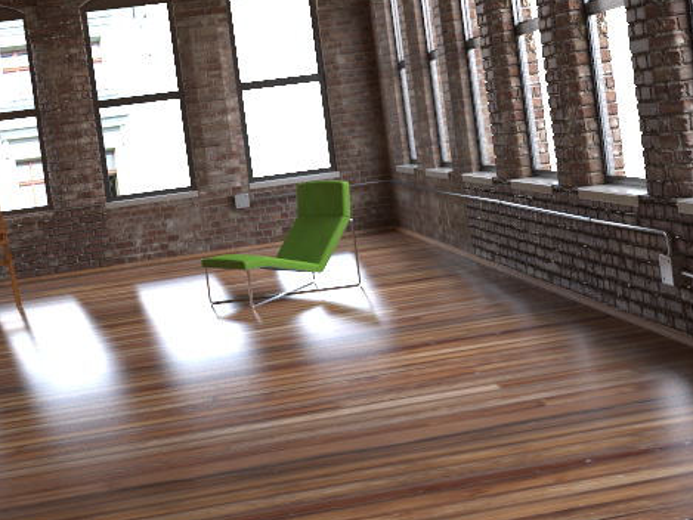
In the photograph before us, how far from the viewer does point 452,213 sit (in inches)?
434

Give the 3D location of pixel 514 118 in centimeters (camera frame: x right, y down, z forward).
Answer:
(115, -97, 890)

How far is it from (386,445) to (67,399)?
94.0 inches

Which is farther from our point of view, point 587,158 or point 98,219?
point 98,219

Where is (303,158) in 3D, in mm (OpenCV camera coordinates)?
(-454, -1076, 13857)

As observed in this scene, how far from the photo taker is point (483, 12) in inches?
354

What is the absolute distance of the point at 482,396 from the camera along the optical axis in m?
5.69

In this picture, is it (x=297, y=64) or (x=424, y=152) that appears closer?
(x=424, y=152)

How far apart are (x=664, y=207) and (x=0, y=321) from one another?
605 cm

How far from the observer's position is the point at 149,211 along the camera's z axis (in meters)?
13.5

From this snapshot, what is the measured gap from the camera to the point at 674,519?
384 centimetres

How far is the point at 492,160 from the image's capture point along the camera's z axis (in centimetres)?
1006

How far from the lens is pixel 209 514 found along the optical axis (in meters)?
4.51

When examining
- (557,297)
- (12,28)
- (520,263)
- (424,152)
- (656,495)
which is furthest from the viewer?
(12,28)

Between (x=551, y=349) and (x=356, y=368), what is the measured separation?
98cm

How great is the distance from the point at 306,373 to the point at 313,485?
6.74ft

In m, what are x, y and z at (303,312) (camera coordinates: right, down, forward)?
(-0.29, 0.35, 8.81)

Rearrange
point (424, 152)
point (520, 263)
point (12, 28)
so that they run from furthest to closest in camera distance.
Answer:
point (12, 28) > point (424, 152) > point (520, 263)

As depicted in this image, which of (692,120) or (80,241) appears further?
(80,241)

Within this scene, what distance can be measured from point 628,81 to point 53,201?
26.0 ft

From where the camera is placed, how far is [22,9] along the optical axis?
13113 millimetres

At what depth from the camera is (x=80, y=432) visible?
6055 mm

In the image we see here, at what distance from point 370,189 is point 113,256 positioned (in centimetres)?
275
